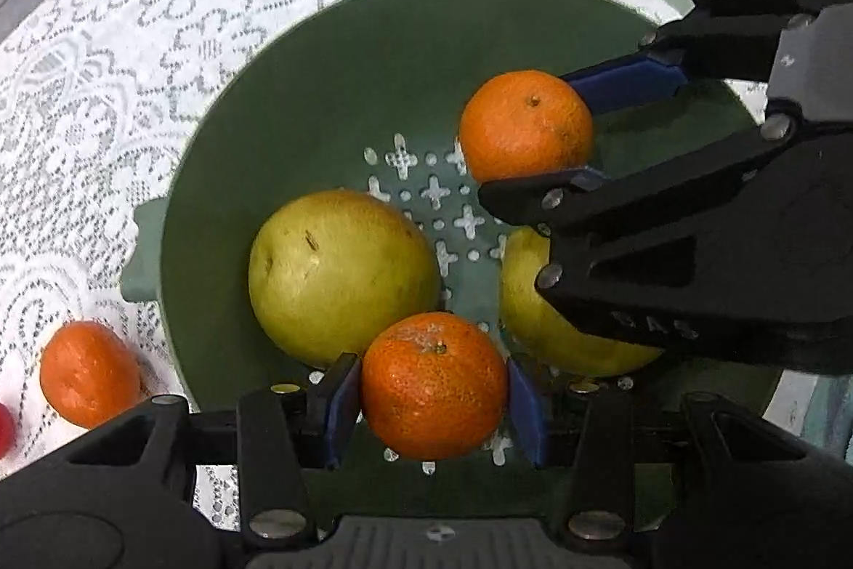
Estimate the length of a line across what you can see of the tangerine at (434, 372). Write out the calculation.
True size ≈ 4.1 cm
Endpoints: (434, 312), (434, 461)
Apparent size = 461 − 312 = 149 px
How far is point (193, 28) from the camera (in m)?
0.293
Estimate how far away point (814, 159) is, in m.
0.083
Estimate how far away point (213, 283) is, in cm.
16.5
